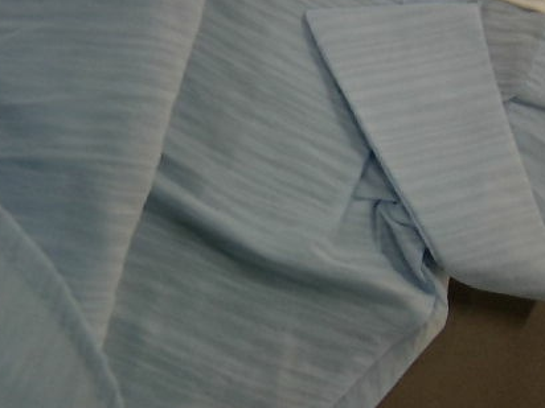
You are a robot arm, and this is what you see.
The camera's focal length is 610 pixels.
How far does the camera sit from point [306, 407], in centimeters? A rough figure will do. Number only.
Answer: 19
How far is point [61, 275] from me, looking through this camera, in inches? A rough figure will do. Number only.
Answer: 7
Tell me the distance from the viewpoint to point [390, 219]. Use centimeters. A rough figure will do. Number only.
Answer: 20
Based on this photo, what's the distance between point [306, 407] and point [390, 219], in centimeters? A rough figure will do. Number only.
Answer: 6
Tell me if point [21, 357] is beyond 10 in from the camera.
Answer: no
